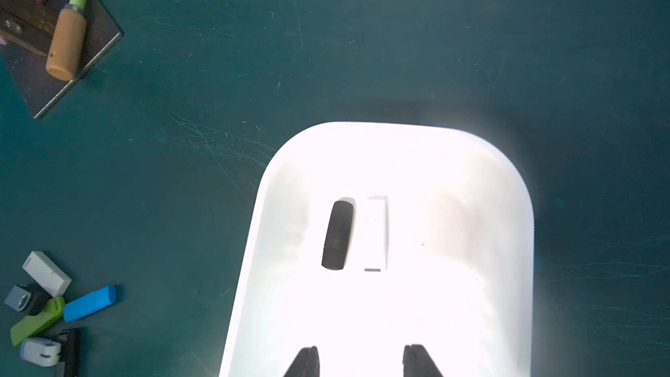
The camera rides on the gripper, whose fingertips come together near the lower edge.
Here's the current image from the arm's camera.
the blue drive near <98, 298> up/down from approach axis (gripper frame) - 9.4 centimetres down
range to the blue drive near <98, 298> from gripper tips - 29.1 centimetres
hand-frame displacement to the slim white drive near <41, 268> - 31.7 centimetres to the left / 8.2 centimetres down / 15.8 centimetres forward
